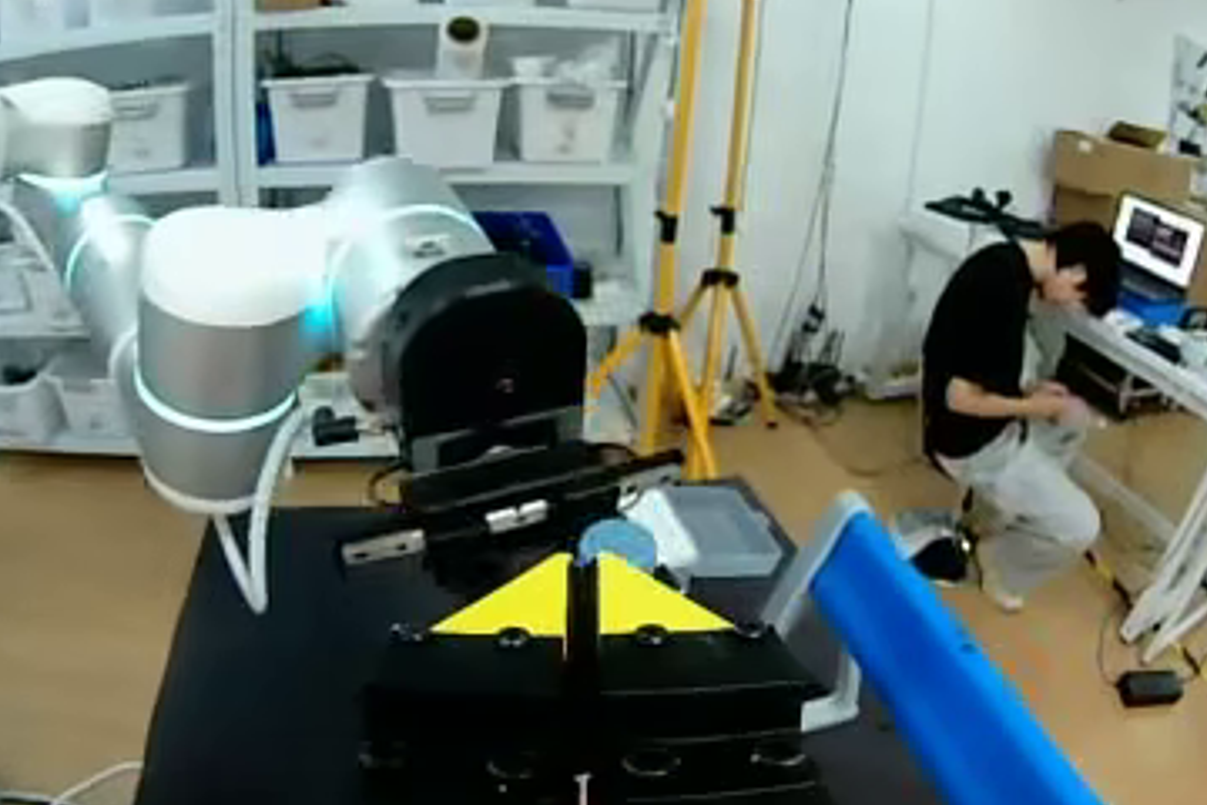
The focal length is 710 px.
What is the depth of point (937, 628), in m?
0.329
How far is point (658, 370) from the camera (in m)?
2.088
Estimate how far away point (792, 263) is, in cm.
270.1
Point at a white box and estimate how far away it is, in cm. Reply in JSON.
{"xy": [444, 115], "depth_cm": 167.7}
